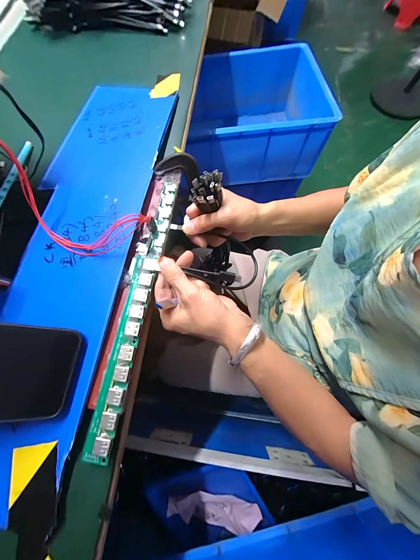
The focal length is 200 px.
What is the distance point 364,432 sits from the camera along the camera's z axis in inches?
7.29

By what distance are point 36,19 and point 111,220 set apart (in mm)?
516

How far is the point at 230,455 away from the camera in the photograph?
15.30 inches

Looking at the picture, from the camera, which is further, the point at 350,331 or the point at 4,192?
the point at 4,192

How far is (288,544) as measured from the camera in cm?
32.3

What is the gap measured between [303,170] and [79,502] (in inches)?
31.00

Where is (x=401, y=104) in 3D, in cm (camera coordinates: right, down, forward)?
(129.2, -118.5, 131.9)

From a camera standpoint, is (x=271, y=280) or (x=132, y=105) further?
(x=271, y=280)

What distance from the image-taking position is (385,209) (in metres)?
0.20

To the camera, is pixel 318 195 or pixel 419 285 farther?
pixel 318 195

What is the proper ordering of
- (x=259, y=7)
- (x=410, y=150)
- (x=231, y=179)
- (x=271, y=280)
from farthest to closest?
(x=259, y=7), (x=231, y=179), (x=271, y=280), (x=410, y=150)

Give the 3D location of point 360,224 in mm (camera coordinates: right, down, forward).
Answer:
(180, -67, 233)

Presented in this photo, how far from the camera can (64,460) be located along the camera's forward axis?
0.17m

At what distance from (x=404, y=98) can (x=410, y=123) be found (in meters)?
0.16

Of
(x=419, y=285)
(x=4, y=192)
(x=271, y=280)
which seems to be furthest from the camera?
(x=271, y=280)

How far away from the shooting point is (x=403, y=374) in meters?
0.17

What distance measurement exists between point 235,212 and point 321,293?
0.554 ft

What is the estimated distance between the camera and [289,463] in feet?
1.28

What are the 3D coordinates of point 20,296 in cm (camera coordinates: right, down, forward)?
(-21.0, 1.8, 21.7)

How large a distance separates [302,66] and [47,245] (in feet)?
2.80

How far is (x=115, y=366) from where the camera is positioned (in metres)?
0.19

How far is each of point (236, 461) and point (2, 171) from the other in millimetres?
612

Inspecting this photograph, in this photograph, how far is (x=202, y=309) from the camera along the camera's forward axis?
0.19m
